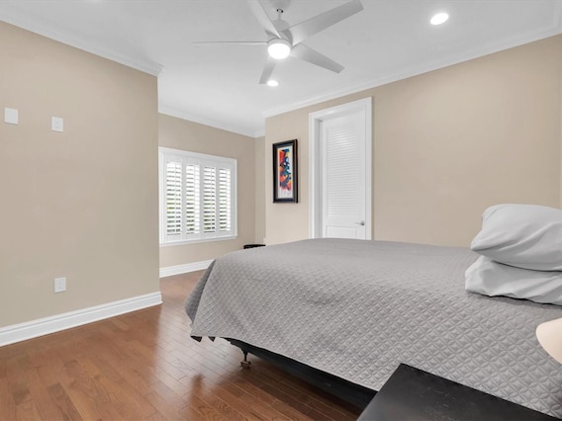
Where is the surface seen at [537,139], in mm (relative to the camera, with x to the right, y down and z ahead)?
(2376, -654, 2576)

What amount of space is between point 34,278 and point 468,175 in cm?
423

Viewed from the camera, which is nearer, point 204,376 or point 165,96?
point 204,376

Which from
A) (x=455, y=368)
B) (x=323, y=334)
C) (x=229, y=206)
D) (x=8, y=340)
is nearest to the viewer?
(x=455, y=368)

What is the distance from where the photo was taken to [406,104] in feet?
11.0

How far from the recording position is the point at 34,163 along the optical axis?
2641 mm

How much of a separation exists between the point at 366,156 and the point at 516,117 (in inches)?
60.6

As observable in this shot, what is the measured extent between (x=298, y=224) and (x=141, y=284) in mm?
2229

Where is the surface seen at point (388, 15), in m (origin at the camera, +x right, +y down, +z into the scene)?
(0.91, -1.64, 2.39)

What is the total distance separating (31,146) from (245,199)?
12.3ft

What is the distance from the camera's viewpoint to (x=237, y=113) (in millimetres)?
4926

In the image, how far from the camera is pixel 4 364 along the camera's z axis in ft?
7.06

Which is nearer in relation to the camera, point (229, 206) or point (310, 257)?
point (310, 257)

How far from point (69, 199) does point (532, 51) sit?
14.9ft

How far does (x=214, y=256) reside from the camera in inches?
216

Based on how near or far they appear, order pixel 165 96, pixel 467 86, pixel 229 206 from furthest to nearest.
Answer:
pixel 229 206 > pixel 165 96 > pixel 467 86

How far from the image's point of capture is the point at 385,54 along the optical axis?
9.90ft

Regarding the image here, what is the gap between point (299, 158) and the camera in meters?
4.40

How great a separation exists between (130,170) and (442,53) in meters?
3.57

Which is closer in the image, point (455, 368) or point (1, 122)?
point (455, 368)

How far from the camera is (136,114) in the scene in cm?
329

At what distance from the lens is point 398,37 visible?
270cm

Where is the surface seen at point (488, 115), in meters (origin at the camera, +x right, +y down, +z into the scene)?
(2.08, -0.96, 2.81)
